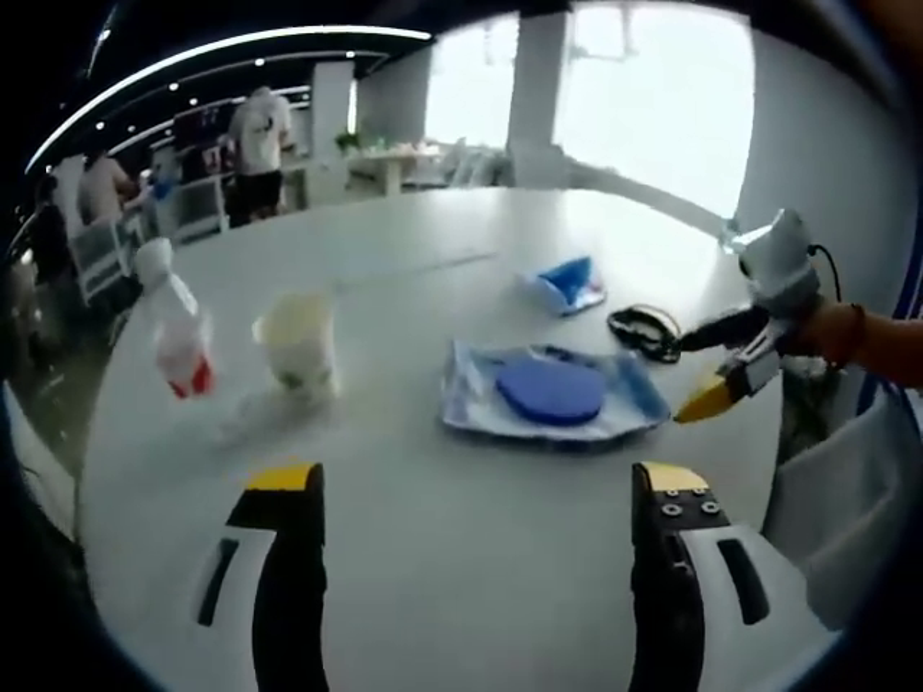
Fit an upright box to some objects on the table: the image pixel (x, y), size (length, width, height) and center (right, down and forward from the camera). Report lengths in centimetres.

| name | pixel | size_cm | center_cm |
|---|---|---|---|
| blue crumpled wrapper | [470, 400] | [20.9, 10.6, 2.1] | [8.9, 4.3, 26.7] |

